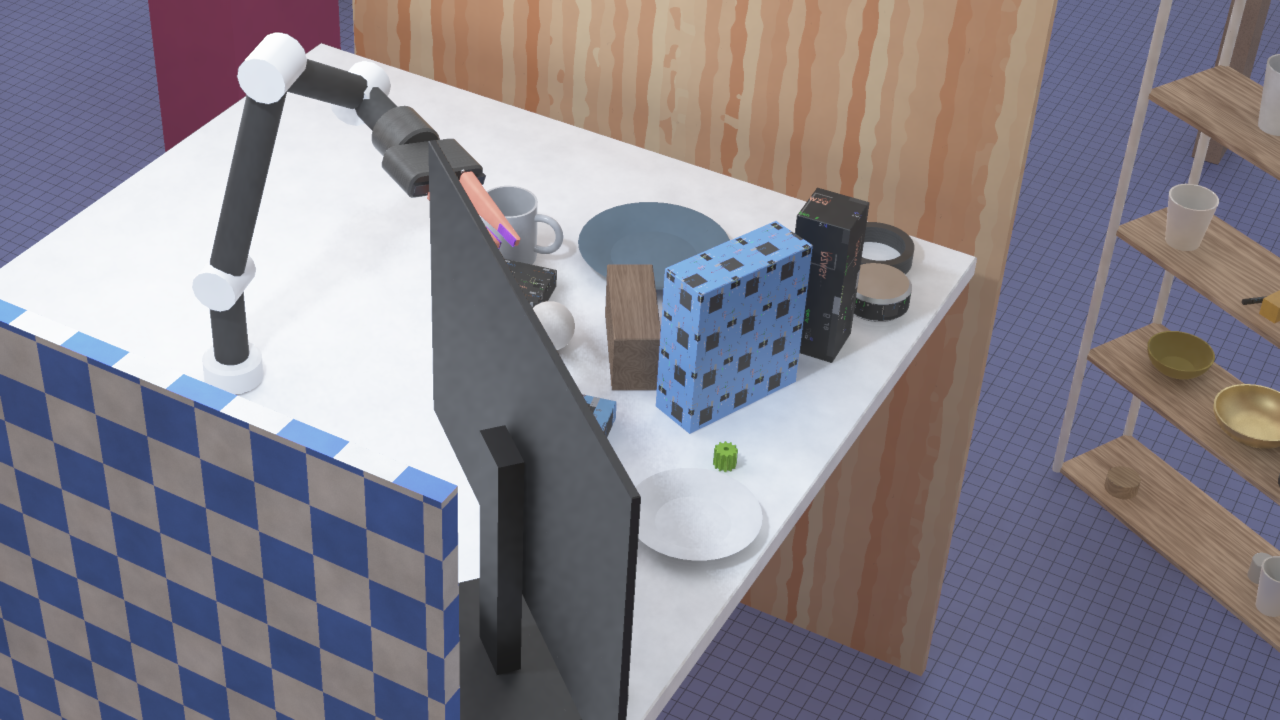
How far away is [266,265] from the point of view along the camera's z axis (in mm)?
2497

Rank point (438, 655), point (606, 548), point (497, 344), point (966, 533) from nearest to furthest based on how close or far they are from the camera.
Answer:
point (438, 655)
point (606, 548)
point (497, 344)
point (966, 533)

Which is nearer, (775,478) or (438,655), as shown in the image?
(438,655)

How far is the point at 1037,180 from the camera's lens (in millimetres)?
4384

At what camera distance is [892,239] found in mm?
2590

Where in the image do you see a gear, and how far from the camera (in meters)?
[725, 456], 2.216 meters

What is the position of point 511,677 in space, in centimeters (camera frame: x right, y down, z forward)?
(-12.6, 31.2, 195.6)

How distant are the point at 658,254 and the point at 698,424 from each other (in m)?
0.346

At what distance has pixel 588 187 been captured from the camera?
267.4 cm

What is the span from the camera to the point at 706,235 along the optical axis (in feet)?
8.446

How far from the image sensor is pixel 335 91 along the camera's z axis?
214.5 centimetres

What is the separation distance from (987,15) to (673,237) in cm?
48.6

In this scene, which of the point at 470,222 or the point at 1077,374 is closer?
the point at 470,222

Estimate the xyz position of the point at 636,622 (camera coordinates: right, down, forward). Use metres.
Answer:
(-0.004, 0.268, 2.038)

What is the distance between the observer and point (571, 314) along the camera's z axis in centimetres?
237.2

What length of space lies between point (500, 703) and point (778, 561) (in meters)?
1.329

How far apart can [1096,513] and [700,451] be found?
1.477 m

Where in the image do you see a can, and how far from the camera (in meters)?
[882,293], 2.454 meters

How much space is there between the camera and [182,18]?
4.054 meters
